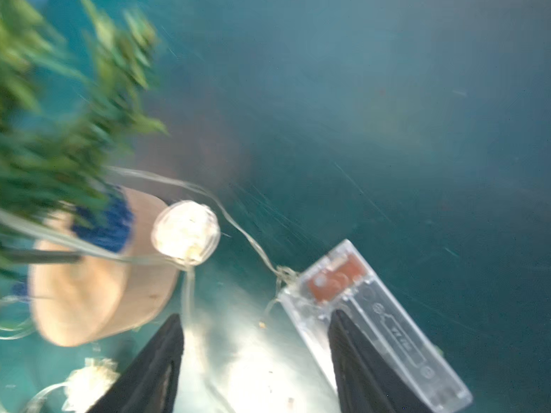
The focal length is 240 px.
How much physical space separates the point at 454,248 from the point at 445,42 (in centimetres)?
12.4

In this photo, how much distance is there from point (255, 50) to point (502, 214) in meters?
0.205

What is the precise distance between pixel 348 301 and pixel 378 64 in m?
0.151

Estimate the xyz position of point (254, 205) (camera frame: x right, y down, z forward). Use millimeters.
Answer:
(-17, -1, 179)

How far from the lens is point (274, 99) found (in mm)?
193

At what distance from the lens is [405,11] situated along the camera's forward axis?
17.5 cm

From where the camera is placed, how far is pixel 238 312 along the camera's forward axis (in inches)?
6.53

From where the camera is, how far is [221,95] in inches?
8.28

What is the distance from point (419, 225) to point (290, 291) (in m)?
0.083

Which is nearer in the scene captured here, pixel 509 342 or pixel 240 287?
pixel 509 342

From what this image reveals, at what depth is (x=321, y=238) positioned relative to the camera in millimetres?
161

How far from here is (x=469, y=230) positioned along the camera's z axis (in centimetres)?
14.0

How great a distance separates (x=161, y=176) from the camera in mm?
212

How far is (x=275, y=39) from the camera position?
0.205 metres

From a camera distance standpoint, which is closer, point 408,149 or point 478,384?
point 478,384

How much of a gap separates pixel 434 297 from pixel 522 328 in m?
0.034

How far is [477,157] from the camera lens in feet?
0.477

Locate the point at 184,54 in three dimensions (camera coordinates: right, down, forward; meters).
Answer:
(-0.097, -0.150, 0.237)

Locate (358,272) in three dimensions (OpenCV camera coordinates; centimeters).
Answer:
(4.7, 3.5, 14.6)

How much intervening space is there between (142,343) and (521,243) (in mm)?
249

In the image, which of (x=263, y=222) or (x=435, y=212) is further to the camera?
(x=263, y=222)
